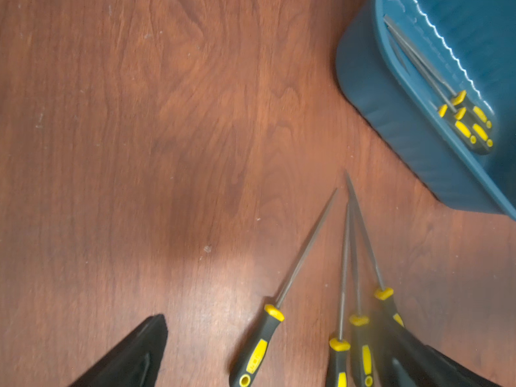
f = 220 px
How far ahead, along the approach direction, is the blue storage box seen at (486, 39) from the gripper fingers?
Answer: 21.1 cm.
Would you say the end effector should go up or down, in its camera view, to point directly at the blue storage box?
Answer: Up.
Please say if the blue storage box is on the left or right of the tool.
Answer: Right.
